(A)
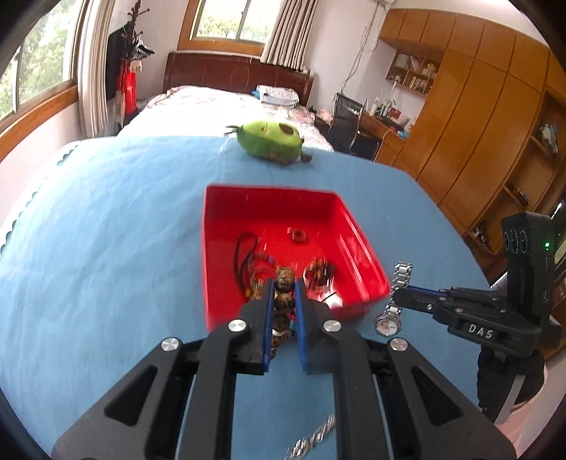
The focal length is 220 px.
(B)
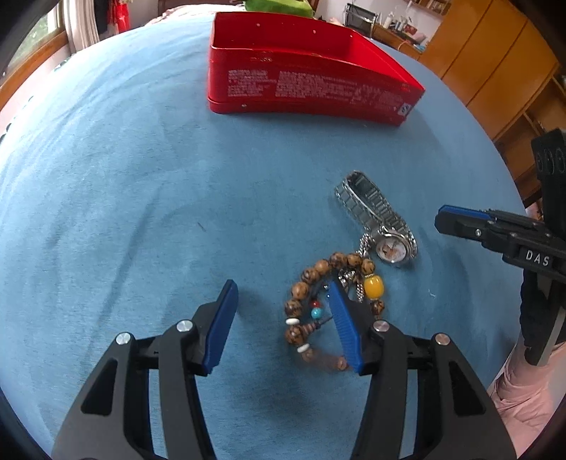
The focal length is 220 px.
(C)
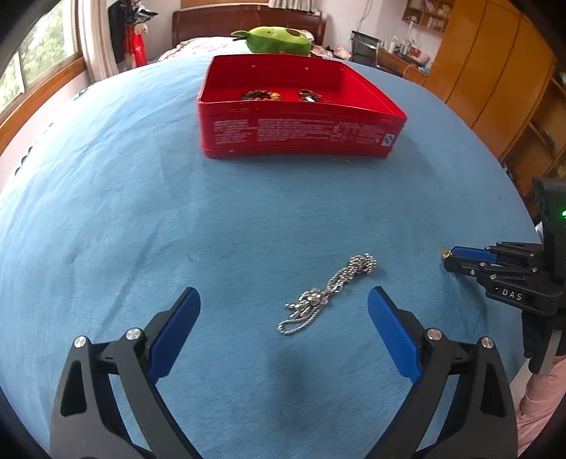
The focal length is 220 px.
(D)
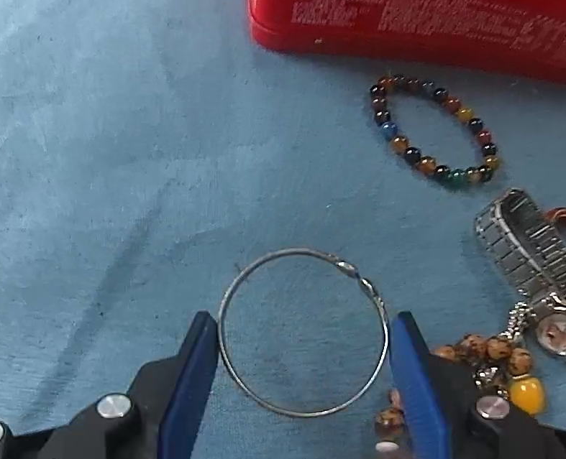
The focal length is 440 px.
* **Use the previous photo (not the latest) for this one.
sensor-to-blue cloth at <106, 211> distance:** 16.9 centimeters.
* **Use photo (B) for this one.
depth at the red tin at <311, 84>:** 16.8 centimeters.
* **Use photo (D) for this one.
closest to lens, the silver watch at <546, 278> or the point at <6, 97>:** The silver watch at <546, 278>.
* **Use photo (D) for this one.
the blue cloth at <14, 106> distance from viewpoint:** 18.0 centimeters.
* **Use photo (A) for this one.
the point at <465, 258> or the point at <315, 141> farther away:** The point at <315, 141>.
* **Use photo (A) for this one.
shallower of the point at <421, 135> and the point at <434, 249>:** The point at <434, 249>.
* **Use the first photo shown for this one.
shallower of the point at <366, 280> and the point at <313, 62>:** The point at <366, 280>.
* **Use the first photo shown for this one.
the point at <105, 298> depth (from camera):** 21.3 centimeters.
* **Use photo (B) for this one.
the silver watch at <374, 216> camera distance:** 14.8 centimeters.
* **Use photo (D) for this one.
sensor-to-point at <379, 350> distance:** 15.6 centimeters.
